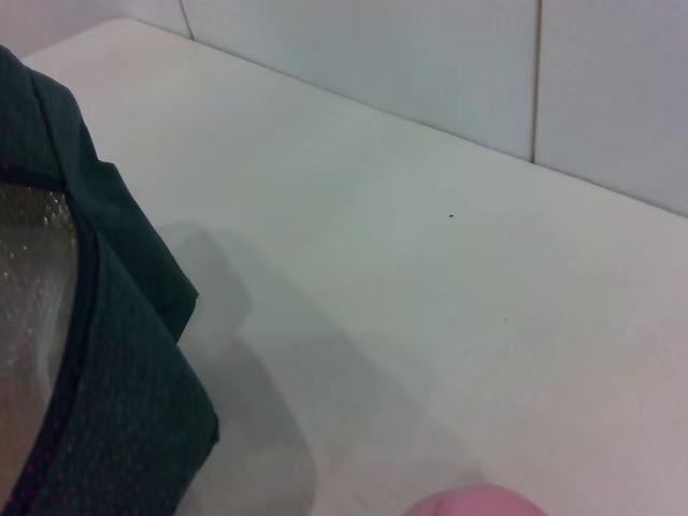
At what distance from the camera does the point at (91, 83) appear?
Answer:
23.9 in
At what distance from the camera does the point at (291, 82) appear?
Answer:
21.1 in
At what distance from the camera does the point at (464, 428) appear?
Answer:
11.1 in
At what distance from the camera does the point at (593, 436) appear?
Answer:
10.8 in
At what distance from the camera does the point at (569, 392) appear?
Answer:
11.4 in
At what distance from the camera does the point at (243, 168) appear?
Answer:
18.1 in
